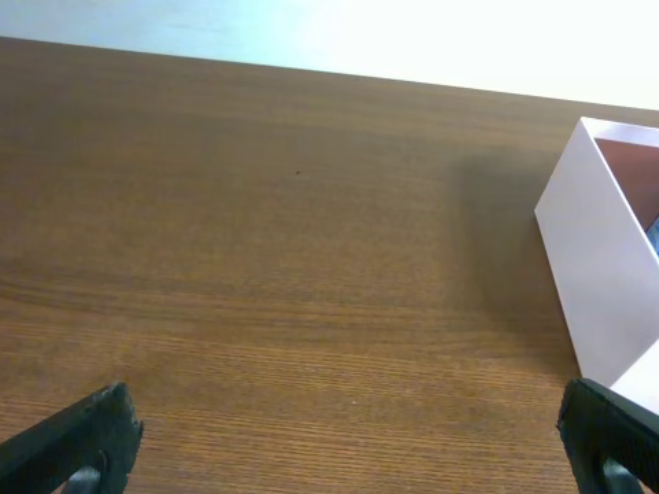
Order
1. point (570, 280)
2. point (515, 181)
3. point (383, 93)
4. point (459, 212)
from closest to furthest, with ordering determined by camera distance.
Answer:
point (570, 280) → point (459, 212) → point (515, 181) → point (383, 93)

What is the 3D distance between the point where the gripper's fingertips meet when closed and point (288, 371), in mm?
176

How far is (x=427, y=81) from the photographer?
1.914 ft

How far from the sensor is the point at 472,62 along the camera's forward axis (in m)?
0.561

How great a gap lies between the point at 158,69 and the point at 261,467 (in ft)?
1.640

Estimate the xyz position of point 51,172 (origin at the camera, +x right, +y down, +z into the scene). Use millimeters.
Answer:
(-237, -64, 393)

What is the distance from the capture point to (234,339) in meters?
0.279

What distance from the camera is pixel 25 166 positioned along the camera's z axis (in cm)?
39.6

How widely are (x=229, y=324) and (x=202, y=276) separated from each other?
47mm

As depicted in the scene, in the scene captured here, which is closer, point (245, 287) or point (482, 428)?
point (482, 428)

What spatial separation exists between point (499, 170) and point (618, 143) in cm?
11.9

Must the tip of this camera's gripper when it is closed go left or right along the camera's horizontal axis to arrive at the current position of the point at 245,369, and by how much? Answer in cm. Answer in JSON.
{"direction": "left", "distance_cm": 5.4}

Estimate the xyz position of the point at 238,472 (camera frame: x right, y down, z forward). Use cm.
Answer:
(-4.5, 11.2, 22.2)

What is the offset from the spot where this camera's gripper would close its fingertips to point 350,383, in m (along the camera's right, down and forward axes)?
(0.008, 0.046, 0.165)

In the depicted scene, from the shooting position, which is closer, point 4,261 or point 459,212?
point 4,261

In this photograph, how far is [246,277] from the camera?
0.316 metres

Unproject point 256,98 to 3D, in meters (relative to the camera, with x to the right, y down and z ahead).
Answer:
(-0.084, -0.171, 0.517)

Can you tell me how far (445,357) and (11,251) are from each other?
12.03 inches

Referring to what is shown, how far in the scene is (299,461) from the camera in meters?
0.227

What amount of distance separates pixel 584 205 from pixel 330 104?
31.0cm

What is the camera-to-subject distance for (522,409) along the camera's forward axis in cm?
25.2

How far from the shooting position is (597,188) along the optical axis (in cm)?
28.7

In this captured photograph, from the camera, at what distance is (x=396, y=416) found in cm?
24.7

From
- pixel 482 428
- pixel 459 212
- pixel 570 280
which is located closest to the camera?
pixel 482 428

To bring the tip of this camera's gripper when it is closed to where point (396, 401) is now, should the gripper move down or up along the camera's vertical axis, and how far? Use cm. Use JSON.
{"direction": "down", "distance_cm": 5.4}

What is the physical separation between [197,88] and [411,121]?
0.251 metres

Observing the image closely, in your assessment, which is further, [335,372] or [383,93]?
[383,93]
